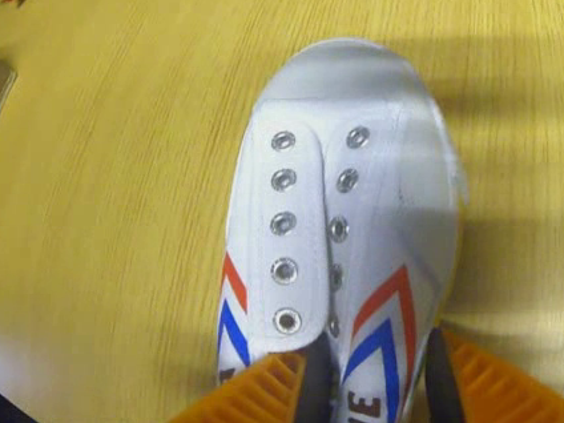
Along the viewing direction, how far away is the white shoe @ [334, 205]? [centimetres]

14.2 centimetres

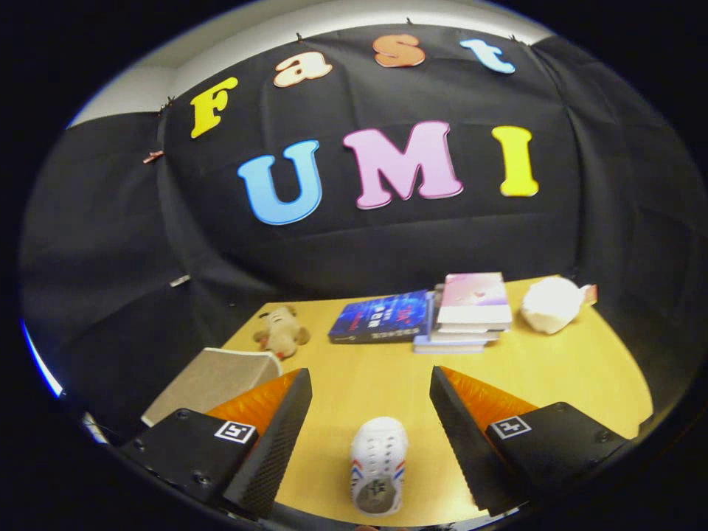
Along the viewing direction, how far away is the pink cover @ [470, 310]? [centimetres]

47.8 centimetres

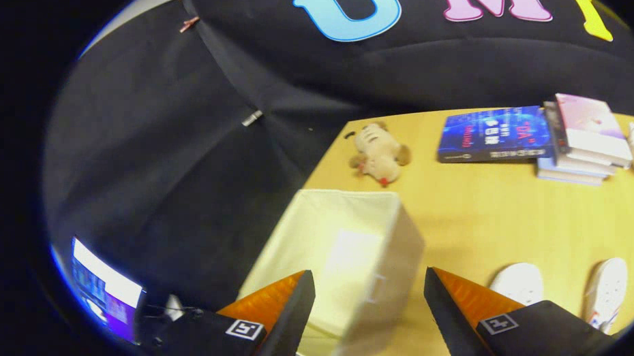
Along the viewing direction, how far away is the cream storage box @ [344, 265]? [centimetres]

41.0 centimetres

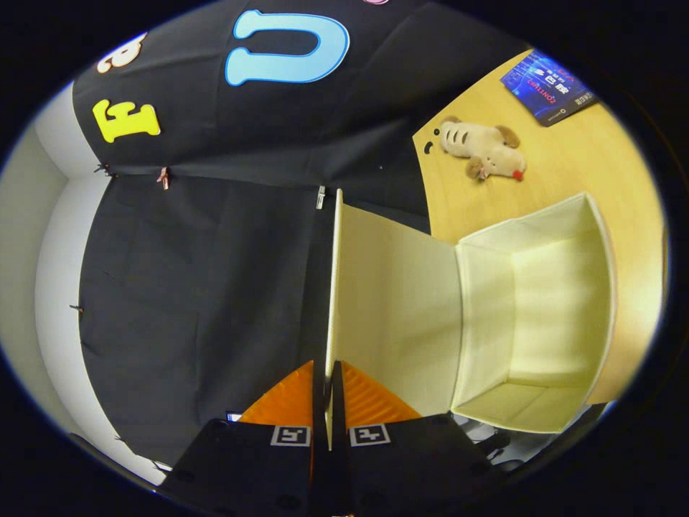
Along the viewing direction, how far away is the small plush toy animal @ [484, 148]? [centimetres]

35.4 centimetres

